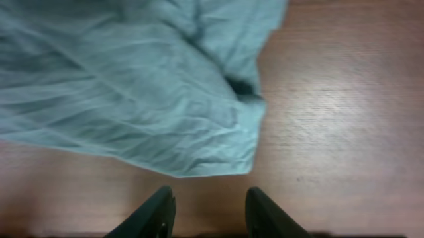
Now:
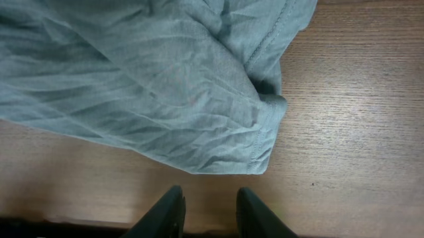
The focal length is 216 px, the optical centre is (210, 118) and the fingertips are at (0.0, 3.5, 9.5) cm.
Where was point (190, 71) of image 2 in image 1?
[167, 75]
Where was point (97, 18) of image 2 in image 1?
[69, 26]
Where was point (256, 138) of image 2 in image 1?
[238, 138]
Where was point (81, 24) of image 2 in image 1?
[53, 33]
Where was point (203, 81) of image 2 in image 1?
[181, 85]
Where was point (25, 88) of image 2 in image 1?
out of view
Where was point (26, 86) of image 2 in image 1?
out of view
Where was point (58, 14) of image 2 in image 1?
[29, 24]
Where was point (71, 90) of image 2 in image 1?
[46, 100]
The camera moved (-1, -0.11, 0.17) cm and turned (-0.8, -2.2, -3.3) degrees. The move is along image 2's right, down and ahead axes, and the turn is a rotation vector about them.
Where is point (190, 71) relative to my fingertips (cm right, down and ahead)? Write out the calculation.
In image 1: (167, 75)
Lens distortion: small
Corrected for the turn = (167, 75) rotated by (0.8, 2.2, 3.3) degrees = (178, 70)
Disparity in x = 178 − 190 = -12 px
Pixels from centre = 178 − 210 = -32 px
Depth = (focal length × move right − pixels from centre × move ahead) ÷ disparity = (216 × (-1) − (-32) × 0.17) ÷ (-12) = (-216 − (-5.44)) ÷ (-12) = -210.56 ÷ (-12) = 17.5 cm
Right of the camera = (x − centre x) × depth ÷ focal length = (190 − 210) × 17.5 ÷ 216 = -1.6 cm
Down from the camera = (y − centre y) × depth ÷ focal length = (71 − 118) × 17.5 ÷ 216 = -3.8 cm
From the fingertips = (right, down, depth) − fingertips = (-1.6, -3.8, 17.5) − (0.0, 3.5, 9.5) = (-1.6, -7.3, 8.0) cm
Between the fingers? no
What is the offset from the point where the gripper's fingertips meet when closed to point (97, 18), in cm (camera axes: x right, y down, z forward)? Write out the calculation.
In image 1: (69, 26)
Lens distortion: small
Corrected for the turn = (69, 26) rotated by (0.8, 2.2, 3.3) degrees = (85, 17)
Disparity in x = 85 − 97 = -12 px
Pixels from centre = 85 − 210 = -125 px
Depth = (focal length × move right − pixels from centre × move ahead) ÷ disparity = (216 × (-1) − (-125) × 0.17) ÷ (-12) = (-216 − (-21.25)) ÷ (-12) = -194.75 ÷ (-12) = 16.2 cm
Right of the camera ≈ -8.6 cm
Down from the camera ≈ -7.6 cm
From the fingertips = (right, down, depth) − fingertips = (-8.6, -7.6, 16.2) − (0.0, 3.5, 9.5) = (-8.6, -11.1, 6.7) cm
Between the fingers? no
